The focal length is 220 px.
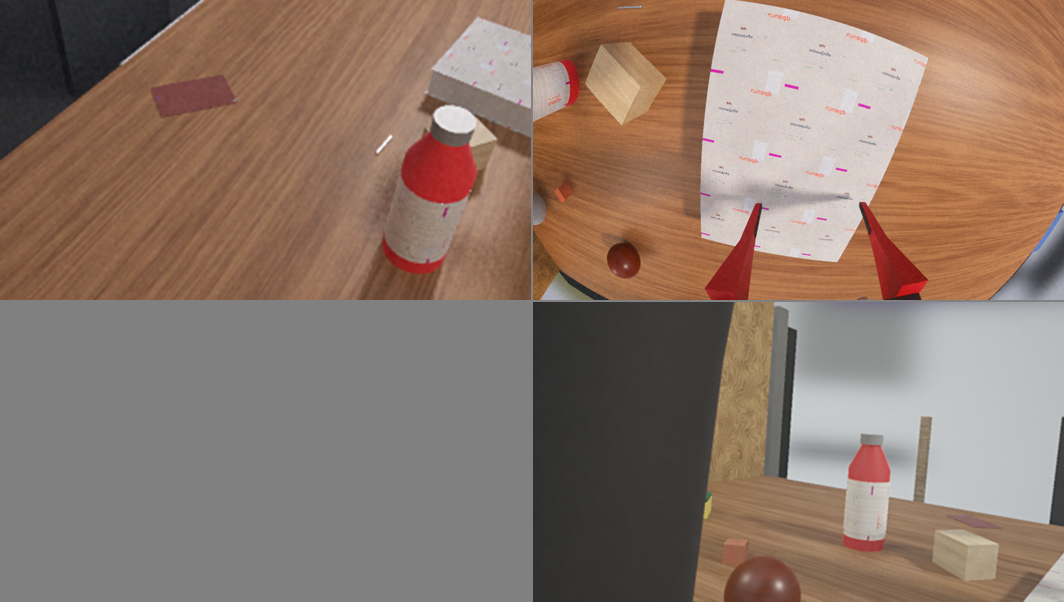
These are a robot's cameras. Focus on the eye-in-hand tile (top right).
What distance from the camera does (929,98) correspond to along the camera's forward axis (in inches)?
6.93

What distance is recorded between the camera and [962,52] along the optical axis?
15.6 centimetres

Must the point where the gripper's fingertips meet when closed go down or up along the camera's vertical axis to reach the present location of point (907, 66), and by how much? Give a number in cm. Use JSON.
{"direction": "up", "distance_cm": 9.9}

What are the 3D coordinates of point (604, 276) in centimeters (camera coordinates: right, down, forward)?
(-45.7, 29.9, 32.8)

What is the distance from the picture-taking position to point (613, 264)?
21.2 centimetres

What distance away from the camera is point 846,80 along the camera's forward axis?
13.8 cm

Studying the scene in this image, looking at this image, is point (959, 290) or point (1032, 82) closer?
point (1032, 82)

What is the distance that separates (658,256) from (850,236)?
0.926 ft

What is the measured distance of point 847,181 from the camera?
0.560 feet

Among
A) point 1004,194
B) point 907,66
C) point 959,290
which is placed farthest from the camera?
point 959,290

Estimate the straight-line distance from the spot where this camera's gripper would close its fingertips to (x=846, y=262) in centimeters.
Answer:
15.3

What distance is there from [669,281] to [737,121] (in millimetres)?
339

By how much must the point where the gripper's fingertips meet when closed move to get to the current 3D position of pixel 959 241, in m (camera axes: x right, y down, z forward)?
(0.237, 0.099, 0.096)

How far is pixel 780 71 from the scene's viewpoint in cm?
13.6

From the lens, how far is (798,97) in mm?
143

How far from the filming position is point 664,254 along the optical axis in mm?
264

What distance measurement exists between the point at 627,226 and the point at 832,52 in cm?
33.5

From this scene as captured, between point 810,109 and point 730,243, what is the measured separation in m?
0.149

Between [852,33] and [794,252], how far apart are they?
19.6 cm

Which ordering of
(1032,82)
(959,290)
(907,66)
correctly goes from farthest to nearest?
(959,290) > (1032,82) > (907,66)

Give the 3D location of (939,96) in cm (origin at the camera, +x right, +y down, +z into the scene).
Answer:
(13.0, -4.9, 17.5)

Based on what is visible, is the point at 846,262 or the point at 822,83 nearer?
the point at 822,83

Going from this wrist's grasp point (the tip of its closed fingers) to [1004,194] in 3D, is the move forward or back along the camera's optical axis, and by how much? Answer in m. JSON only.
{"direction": "forward", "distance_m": 0.063}

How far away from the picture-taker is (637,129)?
18.5 cm

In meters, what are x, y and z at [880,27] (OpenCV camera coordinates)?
(0.065, -0.098, 0.152)

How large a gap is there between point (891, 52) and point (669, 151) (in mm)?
209

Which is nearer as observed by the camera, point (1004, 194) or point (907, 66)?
point (907, 66)
